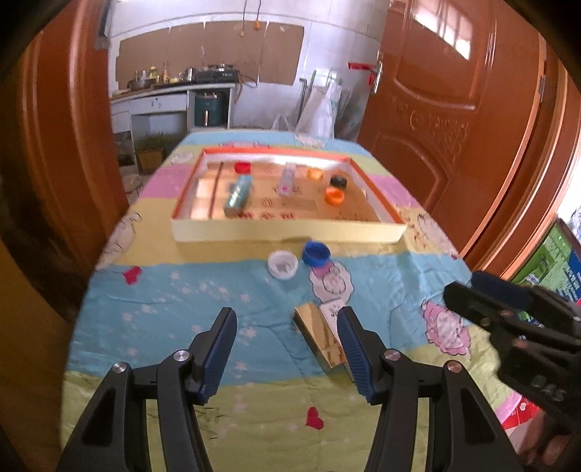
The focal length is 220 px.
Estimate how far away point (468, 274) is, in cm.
28.0
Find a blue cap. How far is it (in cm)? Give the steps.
Pixel: (315, 253)
Endpoints: (303, 250), (329, 258)
Apparent size = sqrt((329 - 303)^2 + (258 - 250)^2) = 27 px
Actual size ≈ 3.0 cm
Distance = focal length * actual size / apparent size = 220 * 3.0 / 27 = 24.4 cm
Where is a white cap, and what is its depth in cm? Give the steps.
Pixel: (283, 263)
Endpoints: (267, 265), (298, 265)
Apparent size = 298 - 267 = 31 px
Actual size ≈ 3.1 cm
Distance = focal length * actual size / apparent size = 220 * 3.1 / 31 = 22.0 cm
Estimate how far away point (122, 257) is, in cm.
20.4
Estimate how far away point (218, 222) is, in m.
0.226
